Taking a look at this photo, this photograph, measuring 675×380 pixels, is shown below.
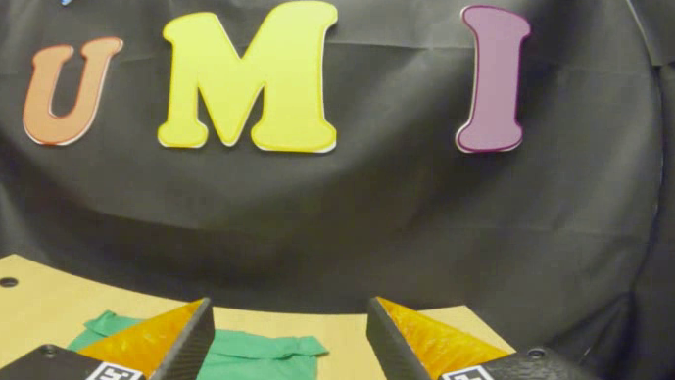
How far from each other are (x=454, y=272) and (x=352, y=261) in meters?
0.210

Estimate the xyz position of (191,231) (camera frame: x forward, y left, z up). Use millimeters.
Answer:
(551, 276, -95)

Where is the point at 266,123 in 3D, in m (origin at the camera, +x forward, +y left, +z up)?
(0.512, 0.119, 0.127)

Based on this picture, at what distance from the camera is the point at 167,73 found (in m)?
0.515

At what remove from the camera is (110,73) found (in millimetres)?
507

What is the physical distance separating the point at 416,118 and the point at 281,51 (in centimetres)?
26.8

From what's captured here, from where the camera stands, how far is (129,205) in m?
0.535

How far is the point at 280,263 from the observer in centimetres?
57.6

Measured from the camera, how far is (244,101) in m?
0.510

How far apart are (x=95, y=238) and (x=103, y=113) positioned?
32.3 centimetres

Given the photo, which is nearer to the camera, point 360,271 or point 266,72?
point 266,72

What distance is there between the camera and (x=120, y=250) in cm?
55.8

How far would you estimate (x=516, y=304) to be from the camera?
55.5cm

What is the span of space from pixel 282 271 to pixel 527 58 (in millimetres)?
661

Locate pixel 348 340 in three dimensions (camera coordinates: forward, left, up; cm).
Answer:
(49.8, -2.7, -30.2)

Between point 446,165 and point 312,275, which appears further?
point 312,275

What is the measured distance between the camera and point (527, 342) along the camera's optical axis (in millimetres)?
540

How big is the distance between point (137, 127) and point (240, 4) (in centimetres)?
34.9

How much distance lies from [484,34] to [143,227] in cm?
77.7

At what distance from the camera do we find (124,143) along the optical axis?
0.521 metres
